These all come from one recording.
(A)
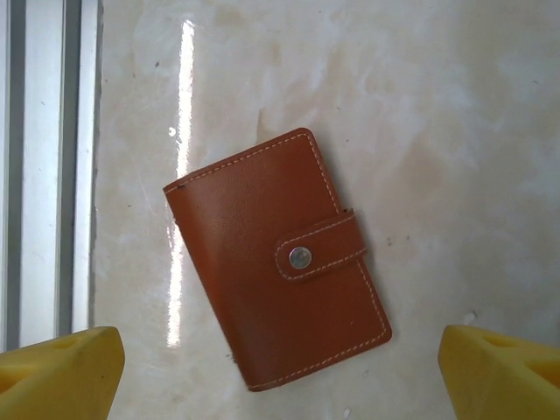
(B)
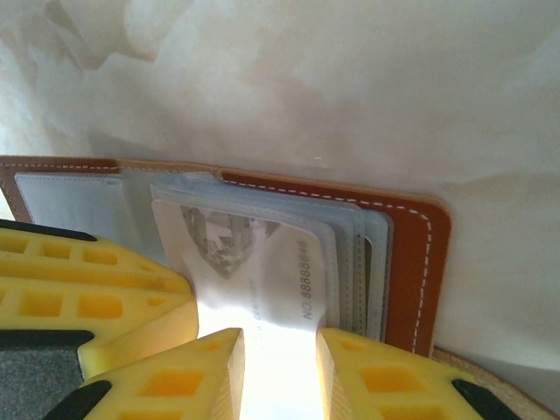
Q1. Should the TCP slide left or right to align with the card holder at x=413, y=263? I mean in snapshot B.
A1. Right for the card holder at x=413, y=263.

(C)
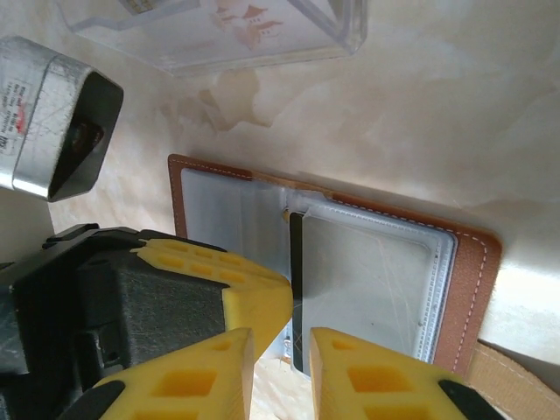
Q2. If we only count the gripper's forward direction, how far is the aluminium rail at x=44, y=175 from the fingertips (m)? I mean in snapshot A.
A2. Around 0.093 m forward.

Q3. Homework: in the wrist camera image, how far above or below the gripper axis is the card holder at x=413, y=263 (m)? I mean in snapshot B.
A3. Estimate: 0.030 m up.

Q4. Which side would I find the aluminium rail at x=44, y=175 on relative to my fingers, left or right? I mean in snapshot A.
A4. Hmm, left.

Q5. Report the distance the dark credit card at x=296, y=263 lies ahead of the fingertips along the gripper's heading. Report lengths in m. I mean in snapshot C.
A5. Estimated 0.056 m.

